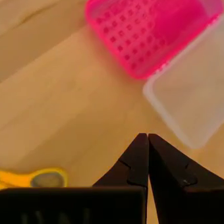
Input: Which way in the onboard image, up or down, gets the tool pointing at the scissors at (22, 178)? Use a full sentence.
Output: In the wrist camera image, pointing straight at the scissors at (22, 178) requires the gripper to move down.
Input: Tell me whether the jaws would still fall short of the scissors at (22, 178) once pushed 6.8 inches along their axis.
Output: No.
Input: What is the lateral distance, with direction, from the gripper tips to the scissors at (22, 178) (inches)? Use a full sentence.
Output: Compared with the fingertips, the scissors at (22, 178) sit off to the side by 5.8 inches left.
